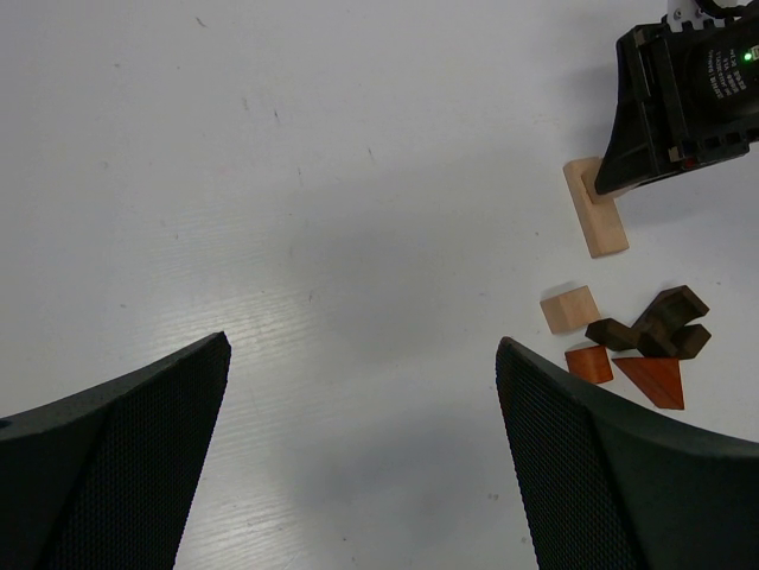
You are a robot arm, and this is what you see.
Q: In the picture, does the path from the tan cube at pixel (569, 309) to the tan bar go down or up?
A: up
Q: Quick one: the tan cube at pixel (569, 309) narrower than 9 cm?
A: Yep
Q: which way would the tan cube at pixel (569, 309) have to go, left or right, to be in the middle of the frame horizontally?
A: left
